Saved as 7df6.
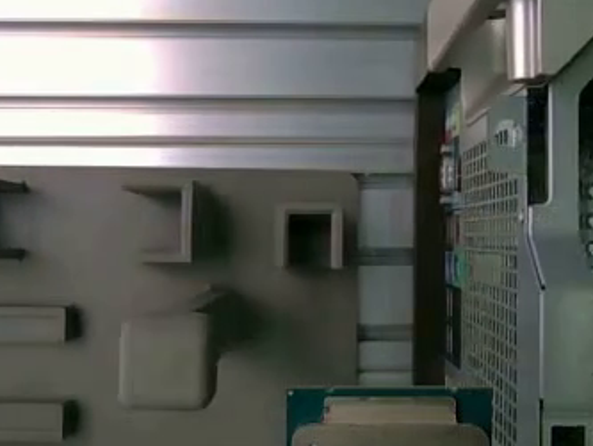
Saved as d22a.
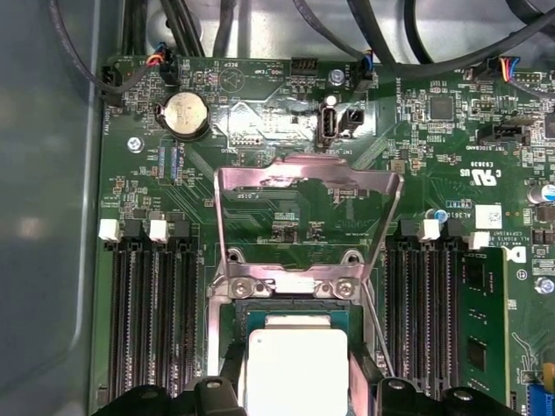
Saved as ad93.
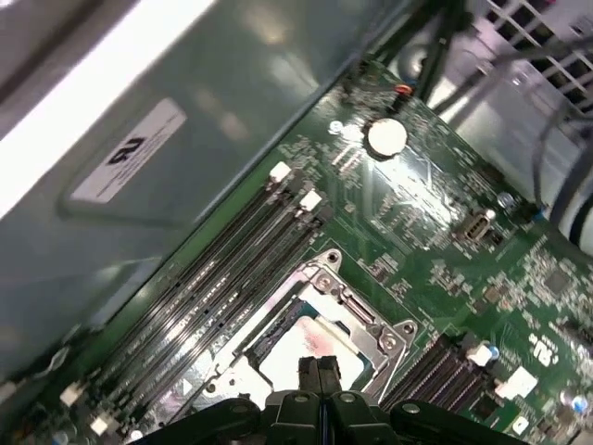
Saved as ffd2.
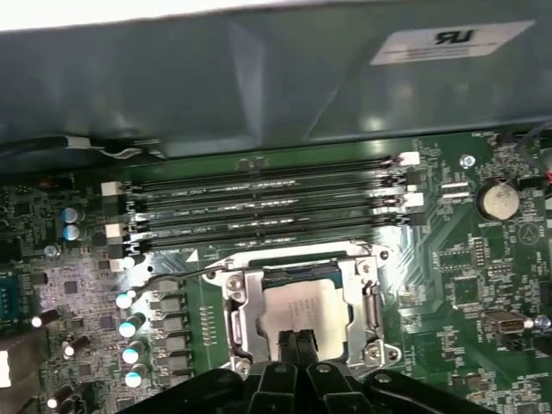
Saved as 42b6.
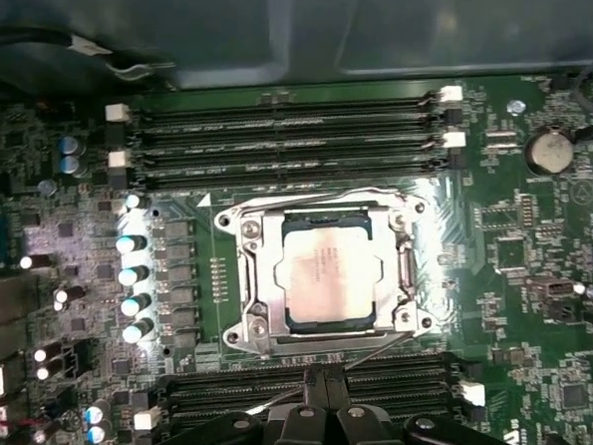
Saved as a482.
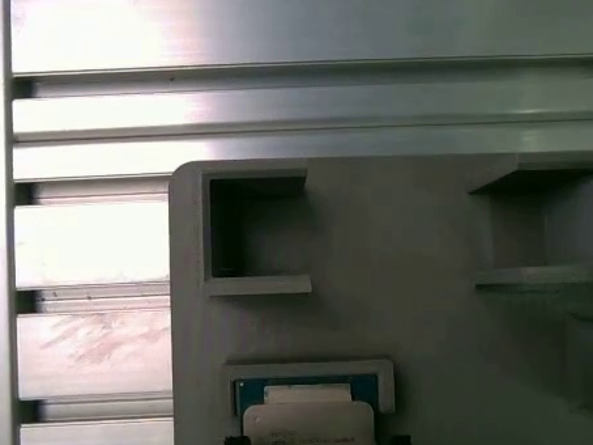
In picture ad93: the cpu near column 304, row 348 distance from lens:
7 inches.
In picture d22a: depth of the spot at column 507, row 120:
7 inches.
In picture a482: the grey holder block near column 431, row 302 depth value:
7 inches.
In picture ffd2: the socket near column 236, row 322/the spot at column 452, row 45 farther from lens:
The socket near column 236, row 322.
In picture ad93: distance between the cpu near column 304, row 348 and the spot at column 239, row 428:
4 inches.
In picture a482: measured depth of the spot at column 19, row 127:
8 inches.
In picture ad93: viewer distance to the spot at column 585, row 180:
6 inches.
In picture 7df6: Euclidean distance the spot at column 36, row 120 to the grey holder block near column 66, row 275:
3 inches.
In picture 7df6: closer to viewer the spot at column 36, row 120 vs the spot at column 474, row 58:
The spot at column 474, row 58.
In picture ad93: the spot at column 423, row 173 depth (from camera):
8 inches.
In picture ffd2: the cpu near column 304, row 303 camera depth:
7 inches.
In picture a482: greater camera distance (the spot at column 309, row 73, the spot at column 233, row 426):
The spot at column 309, row 73.
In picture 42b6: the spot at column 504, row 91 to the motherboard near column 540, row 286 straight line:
4 inches.
